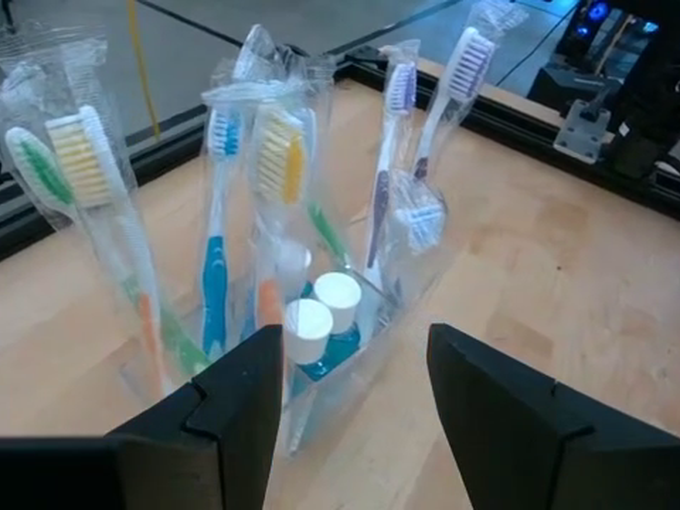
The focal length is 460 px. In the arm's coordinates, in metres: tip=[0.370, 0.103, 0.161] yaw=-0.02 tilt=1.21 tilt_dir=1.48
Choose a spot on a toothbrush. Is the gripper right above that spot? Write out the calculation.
Toothbrush: at (224, 133)
Where the gripper would land: below the image
Gap right in the image ≈ -0.046 m
Gap up in the image ≈ 0.107 m
Image right, in the arm's axes = (cos(yaw), sin(yaw)) = (cos(-0.02), sin(-0.02)) = (1.000, -0.020)
Image up, in the arm's axes = (-sin(yaw), cos(yaw)) = (0.020, 1.000)
Move = gap right × image right + gap up × image up = -0.046 × (1.000, -0.020) + 0.107 × (0.020, 1.000) = (-0.044, 0.108) m
Target = tip + move = (0.370, 0.103) + (-0.044, 0.108) = (0.326, 0.211) m
Length of the move = √((-0.044)² + 0.108²) = 0.117 m
Lined up (within 0.02 m)? 0.117 ≥ 0.02, so no
